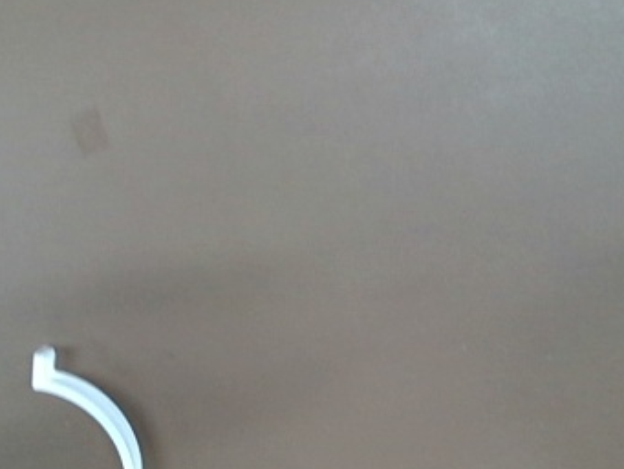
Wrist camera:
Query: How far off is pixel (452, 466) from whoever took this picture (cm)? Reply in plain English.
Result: Pixel (452, 466) lies at roughly 54.2 cm from the camera.
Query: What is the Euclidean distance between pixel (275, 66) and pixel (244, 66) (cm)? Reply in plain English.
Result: Straight-line distance, pixel (275, 66) to pixel (244, 66): 2.2 cm.
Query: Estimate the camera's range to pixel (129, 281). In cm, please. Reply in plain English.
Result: Pixel (129, 281) is at a depth of 52.0 cm.
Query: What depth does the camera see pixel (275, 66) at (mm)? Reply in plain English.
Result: Seen from the camera, pixel (275, 66) lies at a depth of 502 mm.
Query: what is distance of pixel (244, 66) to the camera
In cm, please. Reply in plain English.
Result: Measured from the camera, pixel (244, 66) is 50.2 cm away.
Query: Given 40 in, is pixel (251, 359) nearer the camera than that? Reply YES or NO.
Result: YES
